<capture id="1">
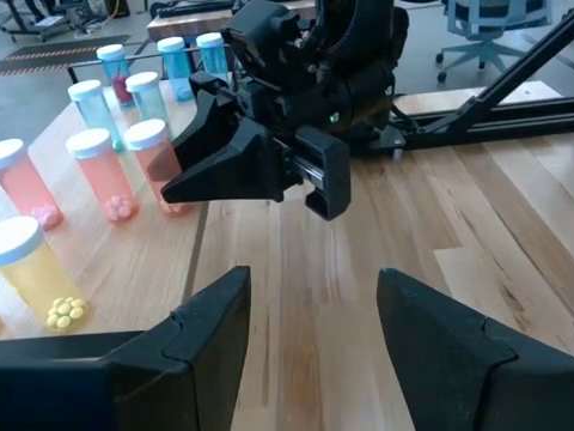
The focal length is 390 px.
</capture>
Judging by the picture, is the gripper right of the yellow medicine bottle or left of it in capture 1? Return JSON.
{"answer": "right"}
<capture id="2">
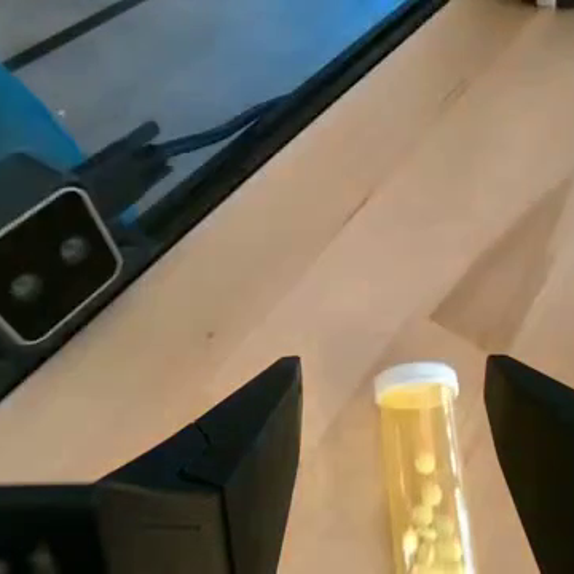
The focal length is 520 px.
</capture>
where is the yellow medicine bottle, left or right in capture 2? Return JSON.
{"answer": "right"}
